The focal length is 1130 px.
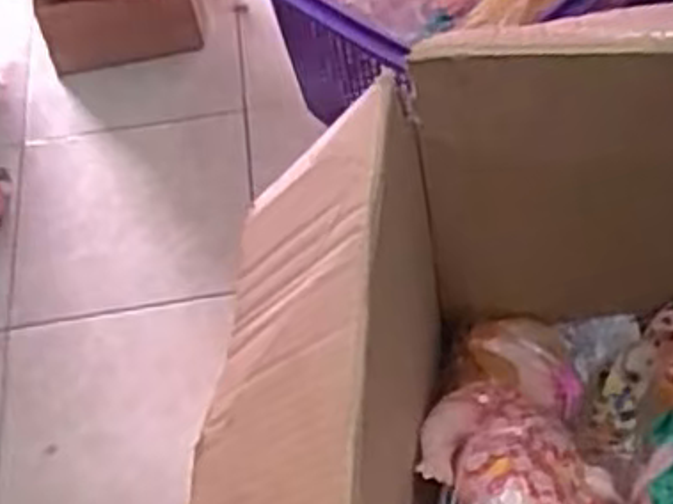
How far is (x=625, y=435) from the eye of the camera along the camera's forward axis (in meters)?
0.81

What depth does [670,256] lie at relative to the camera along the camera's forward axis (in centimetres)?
76.0

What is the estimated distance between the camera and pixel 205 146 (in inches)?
77.72

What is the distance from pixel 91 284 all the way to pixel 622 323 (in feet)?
3.83

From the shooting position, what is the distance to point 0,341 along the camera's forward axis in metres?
1.78

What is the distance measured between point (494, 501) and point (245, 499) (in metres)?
0.15

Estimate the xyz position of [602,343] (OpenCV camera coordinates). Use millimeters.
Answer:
(203, 69, 840)

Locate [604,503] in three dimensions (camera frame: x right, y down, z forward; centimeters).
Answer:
(16.2, 15.1, 67.1)

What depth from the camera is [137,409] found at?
1697 mm

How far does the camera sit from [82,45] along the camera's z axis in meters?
2.03

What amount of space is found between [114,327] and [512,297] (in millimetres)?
1078

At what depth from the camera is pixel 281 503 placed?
0.53 m

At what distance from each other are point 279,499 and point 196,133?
1.50m

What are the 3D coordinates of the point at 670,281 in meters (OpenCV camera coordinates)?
(0.238, 0.021, 0.783)

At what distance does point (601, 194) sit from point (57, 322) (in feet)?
4.08

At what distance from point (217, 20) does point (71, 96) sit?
335mm

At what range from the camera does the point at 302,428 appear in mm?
543

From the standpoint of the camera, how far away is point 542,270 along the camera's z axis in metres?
0.79
